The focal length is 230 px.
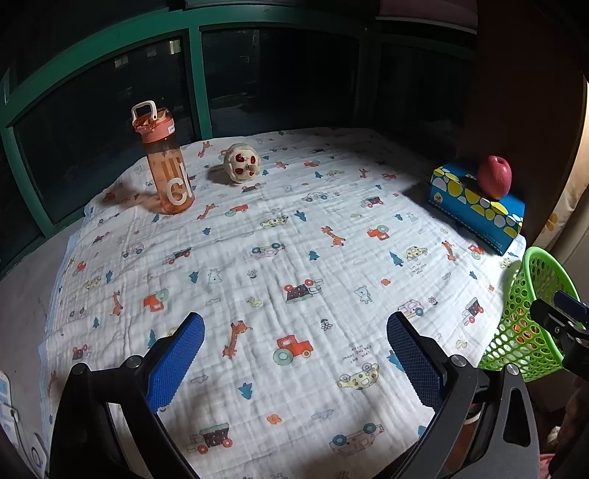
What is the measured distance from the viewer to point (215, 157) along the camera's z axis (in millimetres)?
581

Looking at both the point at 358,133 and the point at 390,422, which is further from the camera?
the point at 358,133

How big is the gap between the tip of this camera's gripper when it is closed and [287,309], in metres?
0.15

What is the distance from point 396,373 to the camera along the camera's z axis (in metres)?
0.21

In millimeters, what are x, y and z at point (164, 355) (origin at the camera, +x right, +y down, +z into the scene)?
(-51, 41, 72)

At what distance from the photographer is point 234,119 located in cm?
58.1

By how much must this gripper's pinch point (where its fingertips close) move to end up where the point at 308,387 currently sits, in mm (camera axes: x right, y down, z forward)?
(16, 109, 77)

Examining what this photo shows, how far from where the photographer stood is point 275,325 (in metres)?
0.26

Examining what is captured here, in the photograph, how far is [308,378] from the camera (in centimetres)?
21.6

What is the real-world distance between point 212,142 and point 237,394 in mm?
607

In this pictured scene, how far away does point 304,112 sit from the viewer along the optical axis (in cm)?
67.7

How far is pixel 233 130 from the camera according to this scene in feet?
1.98

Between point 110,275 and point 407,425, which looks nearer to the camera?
point 407,425

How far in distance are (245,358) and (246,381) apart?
27 millimetres

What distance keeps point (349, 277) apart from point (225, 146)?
515 millimetres

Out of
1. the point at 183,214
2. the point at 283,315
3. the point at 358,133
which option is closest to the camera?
the point at 283,315

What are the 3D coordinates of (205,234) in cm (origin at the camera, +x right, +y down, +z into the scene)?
(-15.4, -2.8, 37.3)

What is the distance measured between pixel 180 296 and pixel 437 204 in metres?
0.52

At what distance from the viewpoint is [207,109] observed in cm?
50.8

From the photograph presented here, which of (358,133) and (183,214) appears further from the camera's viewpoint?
(358,133)

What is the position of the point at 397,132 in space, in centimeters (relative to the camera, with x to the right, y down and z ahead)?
(39.5, -45.0, 71.8)

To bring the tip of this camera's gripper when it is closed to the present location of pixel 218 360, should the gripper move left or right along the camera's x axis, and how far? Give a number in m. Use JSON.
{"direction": "left", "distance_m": 0.086}

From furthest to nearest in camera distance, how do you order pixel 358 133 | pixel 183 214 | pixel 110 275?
1. pixel 358 133
2. pixel 183 214
3. pixel 110 275

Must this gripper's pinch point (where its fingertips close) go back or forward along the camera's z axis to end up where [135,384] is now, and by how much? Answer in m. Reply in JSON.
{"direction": "back", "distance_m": 0.078}

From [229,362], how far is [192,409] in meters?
0.07

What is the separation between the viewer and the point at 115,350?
218 mm

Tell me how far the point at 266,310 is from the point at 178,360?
0.20 m
